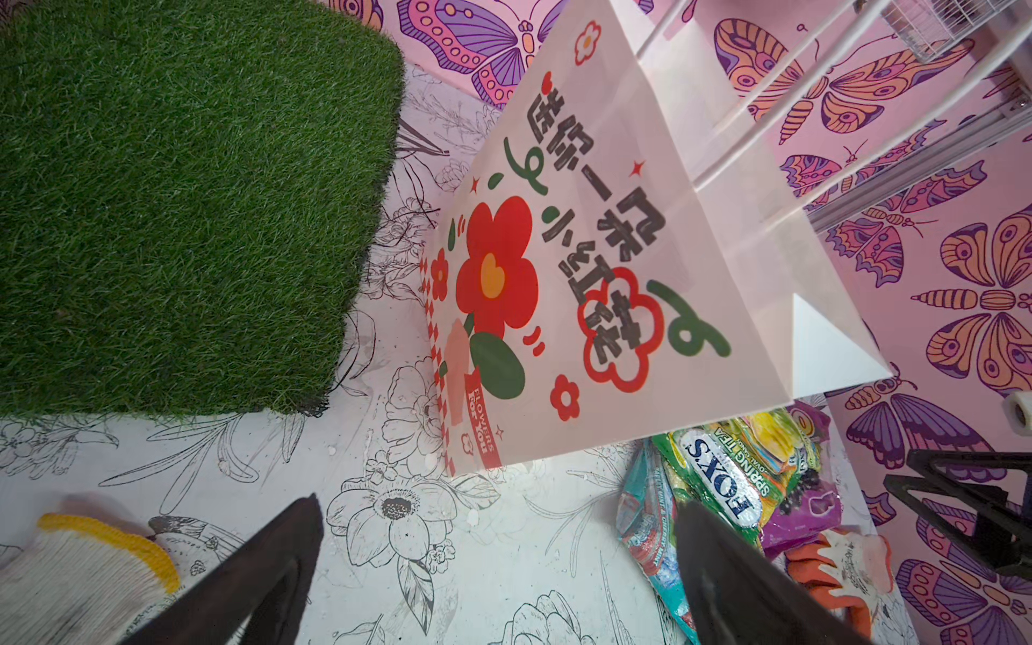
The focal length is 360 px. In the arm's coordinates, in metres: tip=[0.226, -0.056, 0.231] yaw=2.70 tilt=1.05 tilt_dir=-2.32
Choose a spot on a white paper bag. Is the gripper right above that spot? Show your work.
White paper bag: at (625, 314)
Going straight down, the gripper lands at: (361, 527)
Offset right in the picture ≈ 0.063 m
Offset up in the picture ≈ 0.074 m
Picture right, in the arm's axes = (cos(yaw), sin(yaw)) = (cos(2.70), sin(2.70)) = (-0.904, 0.427)
Picture up, in the arm's axes = (-sin(yaw), cos(yaw)) = (-0.427, -0.904)
Move = offset right × picture right + offset up × picture up = 0.063 × (-0.904, 0.427) + 0.074 × (-0.427, -0.904) = (-0.089, -0.040) m
Target = tip + move = (0.226, -0.056) + (-0.089, -0.040) = (0.137, -0.096) m
Distance to move = √((-0.089)² + (-0.040)²) = 0.098 m
Lined up (within 0.02 m)? 0.098 ≥ 0.02, so no
